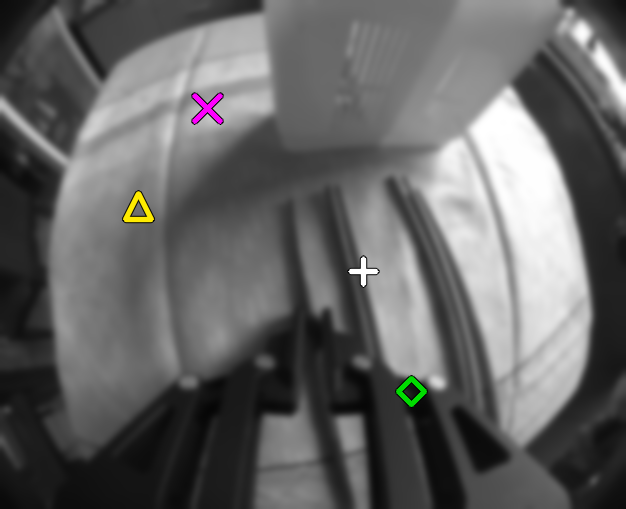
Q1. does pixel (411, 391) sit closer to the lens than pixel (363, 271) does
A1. yes

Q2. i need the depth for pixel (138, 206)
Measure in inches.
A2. About 5.3 inches from the camera.

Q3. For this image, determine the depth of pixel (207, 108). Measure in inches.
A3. 6.0 inches from the camera.

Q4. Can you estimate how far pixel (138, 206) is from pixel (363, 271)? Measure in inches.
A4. 6.2 inches

